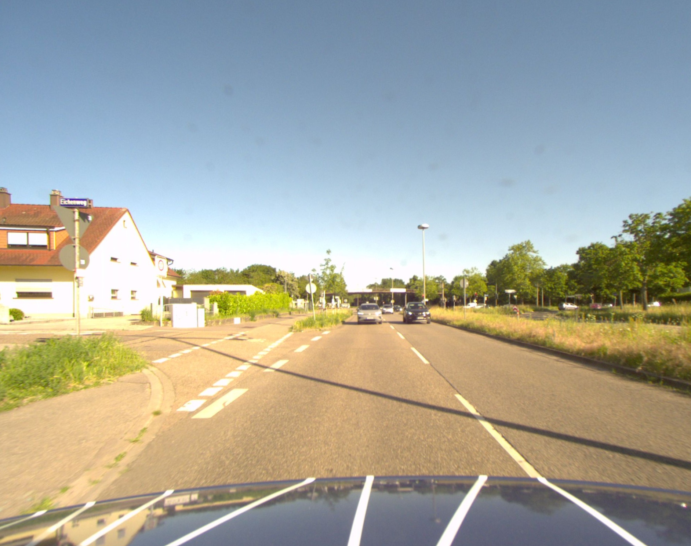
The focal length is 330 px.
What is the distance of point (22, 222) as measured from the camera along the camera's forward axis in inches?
901

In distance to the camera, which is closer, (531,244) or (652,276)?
(652,276)

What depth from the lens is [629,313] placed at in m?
26.2

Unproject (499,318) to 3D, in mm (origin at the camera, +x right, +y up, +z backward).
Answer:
(8653, -2568, -17854)

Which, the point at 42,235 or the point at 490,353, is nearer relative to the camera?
the point at 490,353

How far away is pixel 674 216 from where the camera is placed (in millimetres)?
27707

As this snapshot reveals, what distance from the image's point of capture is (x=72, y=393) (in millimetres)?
5732

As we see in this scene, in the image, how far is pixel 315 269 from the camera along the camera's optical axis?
27524 mm

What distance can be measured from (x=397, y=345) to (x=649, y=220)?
38.1 m

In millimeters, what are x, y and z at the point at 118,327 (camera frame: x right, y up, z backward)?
(-10683, -2676, -16608)

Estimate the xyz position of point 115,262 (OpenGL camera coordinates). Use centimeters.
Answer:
(-1541, 56, -2421)

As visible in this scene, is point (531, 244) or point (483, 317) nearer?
point (483, 317)

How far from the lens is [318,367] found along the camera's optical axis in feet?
27.6

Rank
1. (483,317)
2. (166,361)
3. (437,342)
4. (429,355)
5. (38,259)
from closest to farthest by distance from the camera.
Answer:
(166,361) < (429,355) < (437,342) < (483,317) < (38,259)

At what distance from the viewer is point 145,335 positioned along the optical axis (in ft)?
45.9

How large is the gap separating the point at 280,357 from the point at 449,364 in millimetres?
4933

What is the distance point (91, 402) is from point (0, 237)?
2285cm

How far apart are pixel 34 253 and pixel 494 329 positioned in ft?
85.1

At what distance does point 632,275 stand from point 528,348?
34833 millimetres

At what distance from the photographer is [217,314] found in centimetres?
2006

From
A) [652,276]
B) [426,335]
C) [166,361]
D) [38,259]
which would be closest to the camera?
[166,361]

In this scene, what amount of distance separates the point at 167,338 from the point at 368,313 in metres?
14.3

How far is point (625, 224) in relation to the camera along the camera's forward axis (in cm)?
3538
